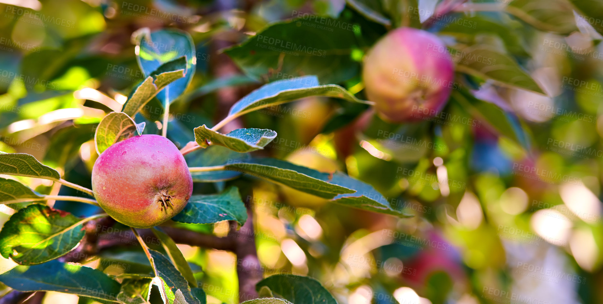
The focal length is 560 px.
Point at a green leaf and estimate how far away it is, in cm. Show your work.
Location: (289, 93)
Opposite edges: (233, 104), (362, 100)
Apparent size = sqrt((362 - 233)^2 + (104 - 100)^2) = 129 px
Physical size ≈ 9.2 cm
Distance = focal length * physical size / apparent size = 560 * 9.2 / 129 = 39.9 cm
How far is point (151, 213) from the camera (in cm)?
35.2
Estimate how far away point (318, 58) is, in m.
0.538
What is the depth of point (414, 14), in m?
0.526
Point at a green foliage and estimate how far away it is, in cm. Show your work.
Location: (235, 139)
Opposite edges: (195, 137), (273, 139)
Apparent size = sqrt((273 - 195)^2 + (139 - 137)^2) = 78 px
Physical size ≈ 4.8 cm
Distance = focal length * physical size / apparent size = 560 * 4.8 / 78 = 34.5 cm
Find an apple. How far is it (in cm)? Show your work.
Location: (141, 180)
Opposite edges: (92, 180), (191, 181)
Apparent size = sqrt((191 - 92)^2 + (181 - 180)^2) = 99 px
Physical size ≈ 6.2 cm
Distance = focal length * physical size / apparent size = 560 * 6.2 / 99 = 35.1 cm
